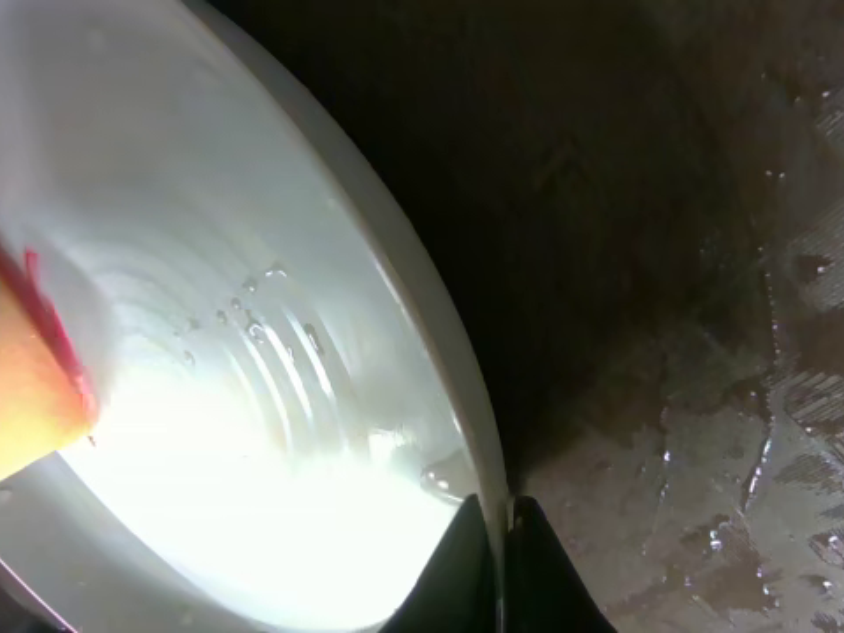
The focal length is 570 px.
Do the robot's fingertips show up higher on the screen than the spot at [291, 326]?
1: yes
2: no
2
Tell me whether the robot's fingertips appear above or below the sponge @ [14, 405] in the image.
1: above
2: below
2
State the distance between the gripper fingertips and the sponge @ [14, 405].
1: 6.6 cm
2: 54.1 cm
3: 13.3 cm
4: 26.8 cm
3
